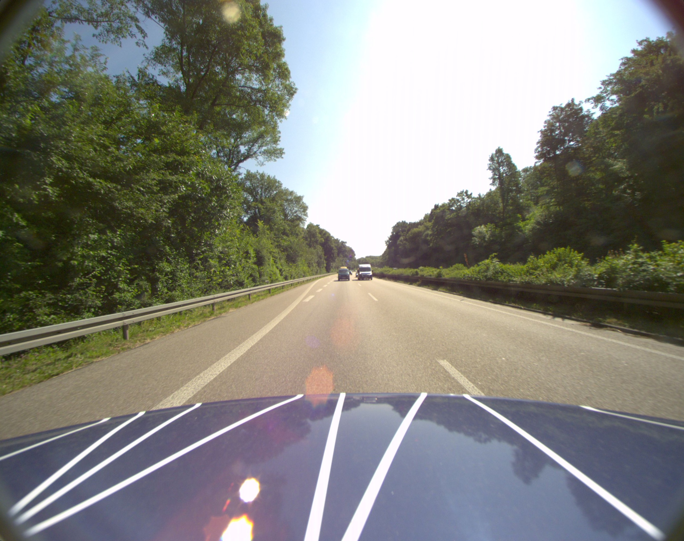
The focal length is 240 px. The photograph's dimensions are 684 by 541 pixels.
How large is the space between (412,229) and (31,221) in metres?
76.0

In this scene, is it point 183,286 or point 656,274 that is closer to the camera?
point 656,274

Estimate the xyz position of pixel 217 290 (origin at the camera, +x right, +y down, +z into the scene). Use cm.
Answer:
(-695, 93, 1326)

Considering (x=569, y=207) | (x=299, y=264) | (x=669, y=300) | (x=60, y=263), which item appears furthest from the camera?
(x=299, y=264)

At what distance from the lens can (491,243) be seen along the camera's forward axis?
3936cm

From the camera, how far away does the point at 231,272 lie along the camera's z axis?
1547 centimetres

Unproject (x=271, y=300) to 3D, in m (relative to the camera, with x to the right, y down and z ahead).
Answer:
(-4.37, 1.64, 14.67)

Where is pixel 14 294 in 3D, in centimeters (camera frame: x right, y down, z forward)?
(-691, 45, 505)

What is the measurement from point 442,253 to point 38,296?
5710 centimetres

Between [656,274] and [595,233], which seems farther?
[595,233]

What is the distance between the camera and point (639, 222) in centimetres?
2072

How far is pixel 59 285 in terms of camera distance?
641cm

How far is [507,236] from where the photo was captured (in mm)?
38193

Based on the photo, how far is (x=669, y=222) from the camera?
1782 centimetres

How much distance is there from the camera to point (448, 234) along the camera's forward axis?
52287mm

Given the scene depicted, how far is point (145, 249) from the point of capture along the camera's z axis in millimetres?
9762

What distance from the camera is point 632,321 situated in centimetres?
577

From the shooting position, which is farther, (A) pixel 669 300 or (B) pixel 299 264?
(B) pixel 299 264

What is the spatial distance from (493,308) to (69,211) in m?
13.9

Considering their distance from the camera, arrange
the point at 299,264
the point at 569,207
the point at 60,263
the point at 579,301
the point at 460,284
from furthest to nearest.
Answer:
1. the point at 299,264
2. the point at 569,207
3. the point at 460,284
4. the point at 579,301
5. the point at 60,263

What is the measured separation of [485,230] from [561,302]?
1566 inches

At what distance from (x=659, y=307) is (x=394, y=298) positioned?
30.5 feet

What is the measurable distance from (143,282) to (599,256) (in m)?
34.3
